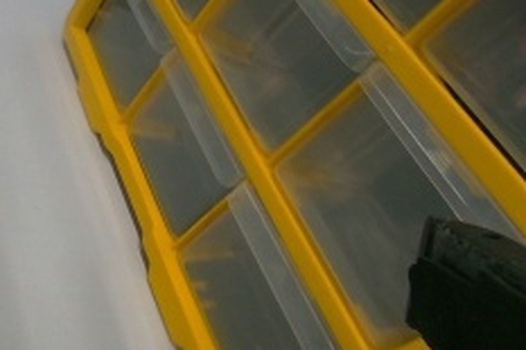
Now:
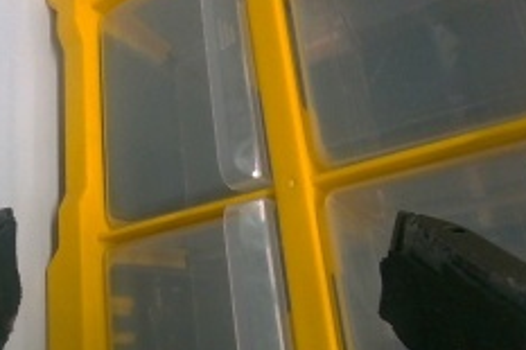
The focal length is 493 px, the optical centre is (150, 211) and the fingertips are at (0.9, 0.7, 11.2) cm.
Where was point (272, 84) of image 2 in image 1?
[227, 125]
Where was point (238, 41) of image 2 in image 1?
[203, 110]
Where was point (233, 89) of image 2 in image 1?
[210, 135]
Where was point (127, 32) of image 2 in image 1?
[145, 129]
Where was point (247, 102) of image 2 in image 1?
[219, 139]
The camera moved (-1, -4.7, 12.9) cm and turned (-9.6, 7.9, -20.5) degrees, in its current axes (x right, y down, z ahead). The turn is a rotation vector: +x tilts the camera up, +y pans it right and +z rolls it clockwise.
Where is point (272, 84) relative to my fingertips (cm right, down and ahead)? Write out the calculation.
Same point in image 1: (227, 125)
Lens distortion: small
With the camera's turn undone = (227, 125) rotated by (9.6, -7.9, 20.5) degrees = (202, 62)
Disparity in x = 202 − 272 = -70 px
Pixels from centre = 202 − 150 = 52 px
Depth = (focal length × move right − pixels from centre × move ahead) ÷ disparity = (493 × (-1) − 52 × 12.9) ÷ (-70) = (-493 − 670.8) ÷ (-70) = -1163.8 ÷ (-70) = 16.6 cm
Right of the camera = (x − centre x) × depth ÷ focal length = (272 − 150) × 16.6 ÷ 493 = 4.1 cm
Down from the camera = (y − centre y) × depth ÷ focal length = (84 − 211) × 16.6 ÷ 493 = -4.3 cm
Offset = (right, down, depth) − fingertips = (4.1, -4.3, 16.6) − (0.9, 0.7, 11.2) = (3.2, -5.0, 5.4) cm
Between the fingers? no
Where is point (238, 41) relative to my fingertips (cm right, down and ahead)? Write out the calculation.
Same point in image 1: (203, 110)
Lens distortion: small
With the camera's turn undone = (203, 110) rotated by (9.6, -7.9, 20.5) degrees = (185, 37)
Disparity in x = 185 − 238 = -53 px
Pixels from centre = 185 − 150 = 35 px
Depth = (focal length × move right − pixels from centre × move ahead) ÷ disparity = (493 × (-1) − 35 × 12.9) ÷ (-53) = (-493 − 451.5) ÷ (-53) = -944.5 ÷ (-53) = 17.8 cm
Right of the camera = (x − centre x) × depth ÷ focal length = (238 − 150) × 17.8 ÷ 493 = 3.2 cm
Down from the camera = (y − centre y) × depth ÷ focal length = (41 − 211) × 17.8 ÷ 493 = -6.1 cm
Offset = (right, down, depth) − fingertips = (3.2, -6.1, 17.8) − (0.9, 0.7, 11.2) = (2.3, -6.8, 6.6) cm
Between the fingers? no
